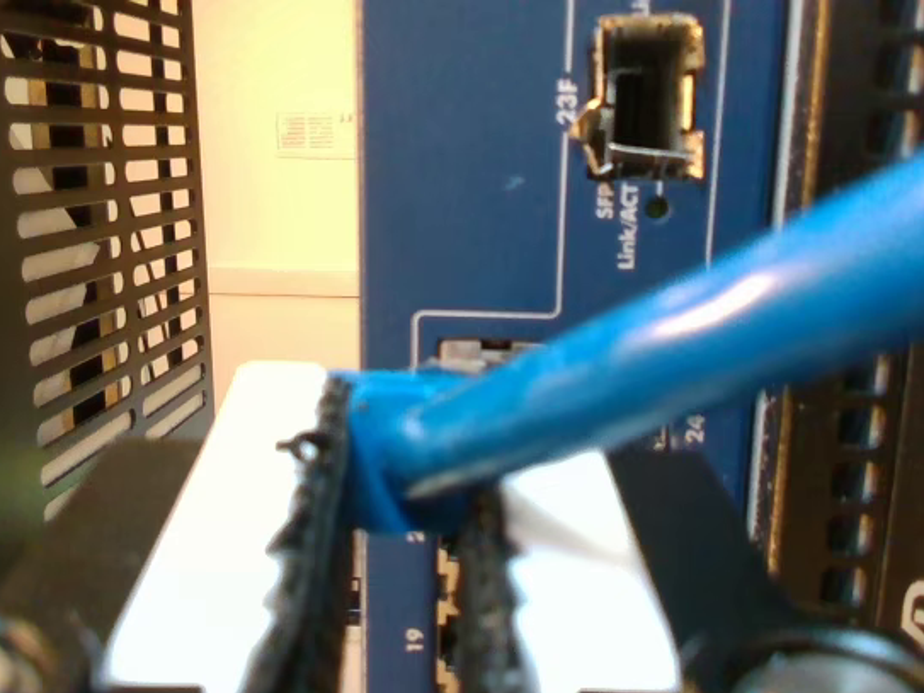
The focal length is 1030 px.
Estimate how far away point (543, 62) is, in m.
0.11
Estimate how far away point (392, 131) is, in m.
0.11
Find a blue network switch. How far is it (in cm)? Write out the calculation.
Position in the image: (494, 237)
Endpoints: (363, 183), (771, 183)
Apparent span = 771 − 363 = 408 px
Real span ≈ 4.3 cm
Depth = focal length × real span / apparent span = 1030 × 4.3 / 408 = 10.9 cm
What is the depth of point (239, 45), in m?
2.86
